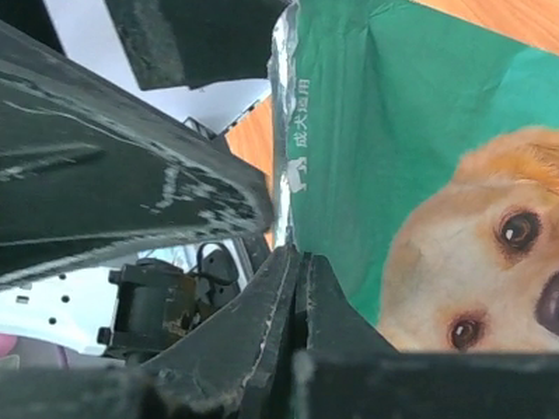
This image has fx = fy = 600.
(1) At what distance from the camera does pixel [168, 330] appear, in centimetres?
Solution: Approx. 49.4 cm
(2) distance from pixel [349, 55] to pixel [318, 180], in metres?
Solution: Approx. 0.035 m
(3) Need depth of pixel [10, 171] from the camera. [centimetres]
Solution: Approx. 12.4 cm
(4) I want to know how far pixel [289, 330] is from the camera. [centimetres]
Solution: Approx. 10.0 cm
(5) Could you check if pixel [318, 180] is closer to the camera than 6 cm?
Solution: No
